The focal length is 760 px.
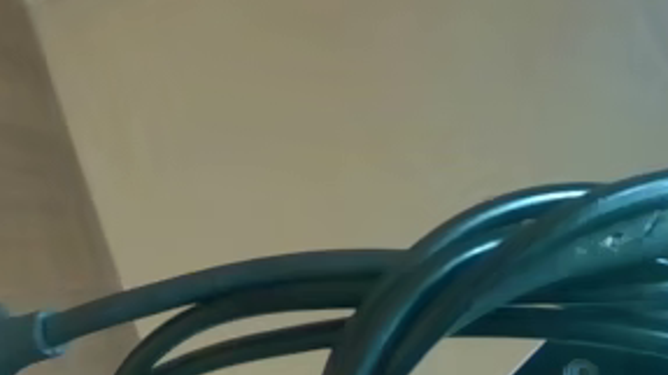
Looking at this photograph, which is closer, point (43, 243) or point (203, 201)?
point (43, 243)

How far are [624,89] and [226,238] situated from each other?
46.3cm

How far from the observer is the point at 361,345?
3.44 inches

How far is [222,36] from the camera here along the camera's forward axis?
88.0 cm

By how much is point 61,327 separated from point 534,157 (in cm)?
73.9

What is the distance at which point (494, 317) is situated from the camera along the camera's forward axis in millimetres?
94

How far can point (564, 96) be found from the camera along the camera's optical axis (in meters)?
0.801

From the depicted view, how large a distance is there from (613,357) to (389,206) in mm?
641

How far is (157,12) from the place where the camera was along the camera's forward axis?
2.944 ft

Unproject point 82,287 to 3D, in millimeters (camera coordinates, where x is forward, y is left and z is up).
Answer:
(788, 260, -104)

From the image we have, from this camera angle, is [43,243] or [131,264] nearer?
[43,243]

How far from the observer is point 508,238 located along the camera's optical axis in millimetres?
92

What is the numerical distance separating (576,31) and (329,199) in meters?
0.323

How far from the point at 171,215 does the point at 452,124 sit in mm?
337

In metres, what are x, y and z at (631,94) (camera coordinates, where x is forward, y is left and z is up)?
(0.789, -0.315, 0.099)

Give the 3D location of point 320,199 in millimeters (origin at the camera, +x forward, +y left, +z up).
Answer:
(841, 15, -13)

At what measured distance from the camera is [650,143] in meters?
0.780

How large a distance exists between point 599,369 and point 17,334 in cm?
13.6

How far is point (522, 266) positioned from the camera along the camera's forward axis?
0.090 metres

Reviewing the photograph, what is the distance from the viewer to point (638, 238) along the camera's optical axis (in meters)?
0.091
